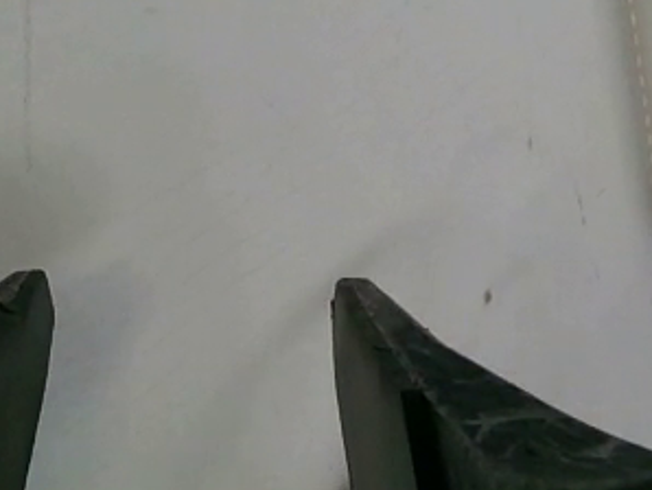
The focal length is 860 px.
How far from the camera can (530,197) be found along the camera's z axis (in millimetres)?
362

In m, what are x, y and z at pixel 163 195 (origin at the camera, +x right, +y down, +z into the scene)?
(-0.036, -0.011, 0.185)

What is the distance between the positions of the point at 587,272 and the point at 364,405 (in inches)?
12.65

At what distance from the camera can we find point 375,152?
259 mm

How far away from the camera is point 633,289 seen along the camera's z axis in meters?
0.485

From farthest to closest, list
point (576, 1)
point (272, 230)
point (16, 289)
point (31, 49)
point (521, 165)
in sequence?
point (576, 1)
point (521, 165)
point (272, 230)
point (31, 49)
point (16, 289)

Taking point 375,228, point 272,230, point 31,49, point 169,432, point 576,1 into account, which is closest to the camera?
point 31,49

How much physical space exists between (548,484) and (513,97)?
0.989 ft

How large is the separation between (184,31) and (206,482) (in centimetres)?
10.2

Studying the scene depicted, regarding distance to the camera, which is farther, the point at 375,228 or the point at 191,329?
the point at 375,228

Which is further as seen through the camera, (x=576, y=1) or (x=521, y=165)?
(x=576, y=1)

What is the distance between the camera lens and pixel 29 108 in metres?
0.154

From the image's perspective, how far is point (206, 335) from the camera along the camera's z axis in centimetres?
19.7

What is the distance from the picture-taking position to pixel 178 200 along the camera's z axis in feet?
0.619

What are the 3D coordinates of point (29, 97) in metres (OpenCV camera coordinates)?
(-0.055, -0.028, 0.154)

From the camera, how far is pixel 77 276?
6.50 inches

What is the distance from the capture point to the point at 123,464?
17.6cm

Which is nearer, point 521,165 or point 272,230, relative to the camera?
point 272,230

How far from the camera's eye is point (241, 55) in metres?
0.206

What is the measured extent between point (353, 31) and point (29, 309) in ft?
0.477

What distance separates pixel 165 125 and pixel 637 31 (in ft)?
1.202

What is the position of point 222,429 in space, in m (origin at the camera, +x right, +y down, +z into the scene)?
(-0.025, 0.043, 0.201)

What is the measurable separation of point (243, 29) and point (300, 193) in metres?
0.046
